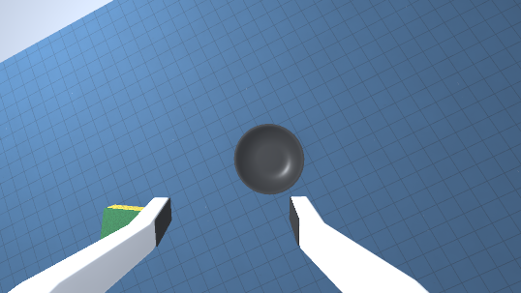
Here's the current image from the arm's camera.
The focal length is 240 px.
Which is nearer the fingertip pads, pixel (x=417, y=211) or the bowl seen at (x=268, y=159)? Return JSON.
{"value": "bowl"}
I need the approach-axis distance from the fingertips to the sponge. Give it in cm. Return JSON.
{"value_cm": 29.2}
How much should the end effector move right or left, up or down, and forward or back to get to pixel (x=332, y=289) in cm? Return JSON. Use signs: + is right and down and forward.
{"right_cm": 16.1, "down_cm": 28.5, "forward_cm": 24.7}
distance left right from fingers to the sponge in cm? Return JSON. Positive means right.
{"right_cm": -23.1}
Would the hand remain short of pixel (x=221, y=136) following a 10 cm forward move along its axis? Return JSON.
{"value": true}
